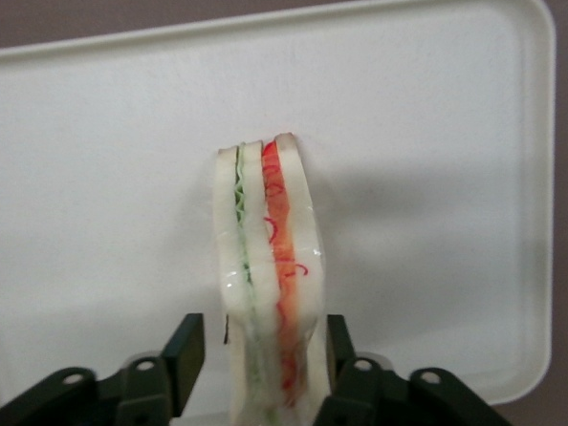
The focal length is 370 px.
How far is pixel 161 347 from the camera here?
0.814ft

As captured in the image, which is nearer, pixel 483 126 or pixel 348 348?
pixel 348 348

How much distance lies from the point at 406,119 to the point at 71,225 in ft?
0.704

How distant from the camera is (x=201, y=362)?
0.155 metres

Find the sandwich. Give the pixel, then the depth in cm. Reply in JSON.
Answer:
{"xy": [271, 294], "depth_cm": 15.9}

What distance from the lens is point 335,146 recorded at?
0.224m

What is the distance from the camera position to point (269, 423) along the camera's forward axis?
0.166m

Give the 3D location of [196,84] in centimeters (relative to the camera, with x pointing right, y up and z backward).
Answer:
(-5.0, 7.4, -21.5)

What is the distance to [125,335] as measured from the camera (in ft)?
0.807

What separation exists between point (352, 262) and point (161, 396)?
0.163 metres

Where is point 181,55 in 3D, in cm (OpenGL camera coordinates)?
(-5.8, 8.9, -21.1)

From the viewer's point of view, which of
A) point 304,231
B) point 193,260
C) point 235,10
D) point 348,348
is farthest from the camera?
point 193,260

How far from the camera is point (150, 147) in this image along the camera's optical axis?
0.726 feet

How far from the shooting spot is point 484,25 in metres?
0.211

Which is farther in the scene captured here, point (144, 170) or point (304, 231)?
point (144, 170)

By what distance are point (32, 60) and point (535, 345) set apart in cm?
36.7

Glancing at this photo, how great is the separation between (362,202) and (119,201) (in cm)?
14.9

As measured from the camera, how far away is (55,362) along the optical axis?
0.249 meters
